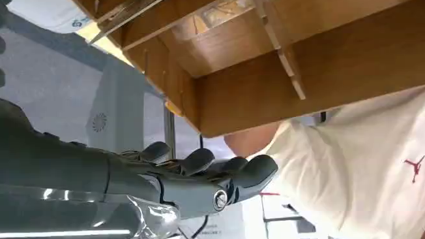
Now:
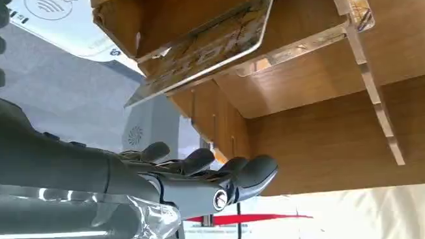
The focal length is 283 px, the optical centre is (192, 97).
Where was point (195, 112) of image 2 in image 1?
[148, 67]
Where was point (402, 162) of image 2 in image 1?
[304, 97]
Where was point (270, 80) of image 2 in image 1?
[209, 42]
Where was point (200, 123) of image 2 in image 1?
[152, 77]
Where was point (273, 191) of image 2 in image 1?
[215, 132]
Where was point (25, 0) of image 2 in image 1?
out of view
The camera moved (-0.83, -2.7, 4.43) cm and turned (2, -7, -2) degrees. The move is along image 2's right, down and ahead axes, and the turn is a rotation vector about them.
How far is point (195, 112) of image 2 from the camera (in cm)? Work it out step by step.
Same point in image 1: (148, 67)
Lens distortion: small
With the camera's turn undone = (148, 67) rotated by (-2, 7, 2) degrees = (184, 76)
Parallax in y = 76 − 112 = -36 px
Pixels from centre = 76 − 97 = -21 px
Depth = (focal length × move down − pixels from centre × move ahead) ÷ parallax = (283 × (-2.7) − (-21) × 4.43) ÷ (-36) = (-764.1 − (-93.03)) ÷ (-36) = -671.07 ÷ (-36) = 18.6 cm
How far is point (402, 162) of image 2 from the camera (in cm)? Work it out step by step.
Same point in image 1: (304, 97)
Lens distortion: small
With the camera's turn undone = (304, 97) rotated by (-2, 7, 2) degrees = (346, 112)
Parallax in x = 346 − 402 = -56 px
Pixels from centre = 346 − 192 = 154 px
Depth = (focal length × move right − pixels from centre × move ahead) ÷ parallax = (283 × (-0.83) − 154 × 4.43) ÷ (-56) = (-234.89 − 682.22) ÷ (-56) = -917.11 ÷ (-56) = 16.4 cm
